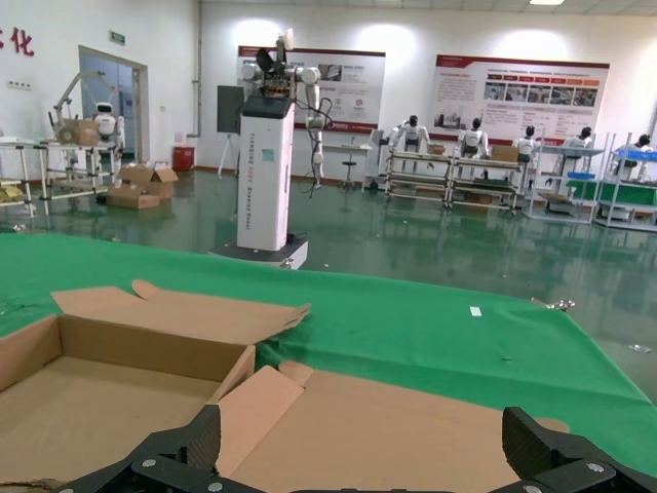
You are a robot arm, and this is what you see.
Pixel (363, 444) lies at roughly 0.4 m from the camera.
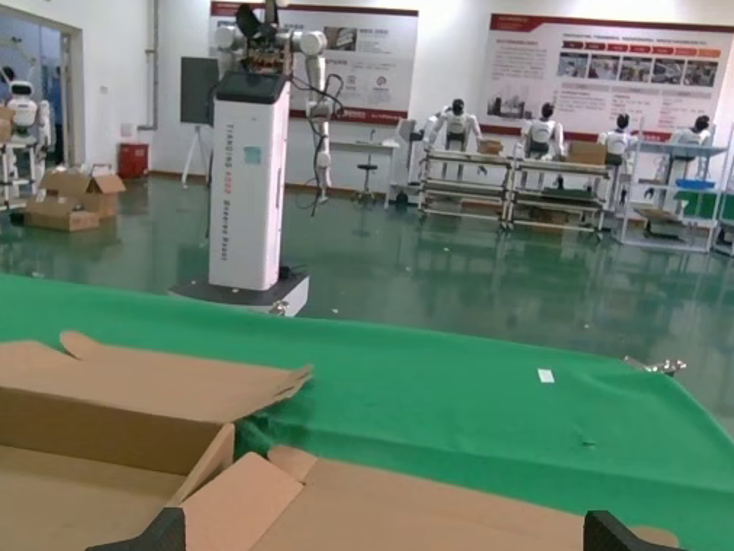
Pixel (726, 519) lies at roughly 0.5 m from the camera.
